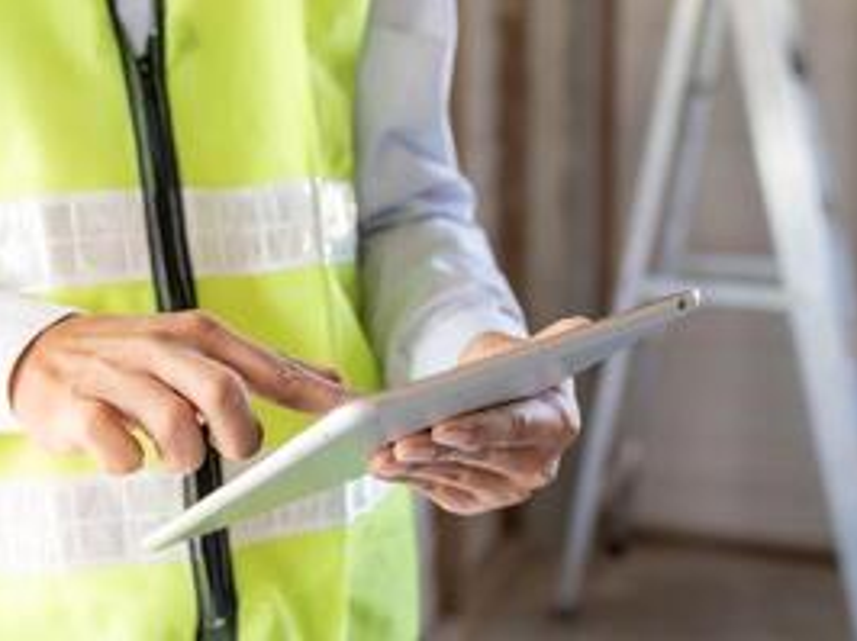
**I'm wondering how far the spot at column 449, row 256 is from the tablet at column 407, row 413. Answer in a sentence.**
The estimated distance from the spot at column 449, row 256 to the tablet at column 407, row 413 is 0.387 meters.

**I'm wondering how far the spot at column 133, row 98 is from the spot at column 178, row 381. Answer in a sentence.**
The estimated distance from the spot at column 133, row 98 to the spot at column 178, row 381 is 0.235 meters.

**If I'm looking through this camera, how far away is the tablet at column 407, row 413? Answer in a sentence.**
The camera is separated from the tablet at column 407, row 413 by 0.861 meters.

